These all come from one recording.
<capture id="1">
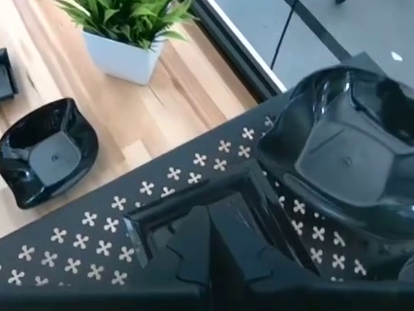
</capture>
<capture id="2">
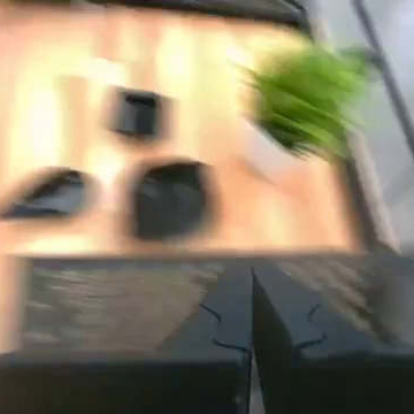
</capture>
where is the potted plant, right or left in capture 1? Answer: left
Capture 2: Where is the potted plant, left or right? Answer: right
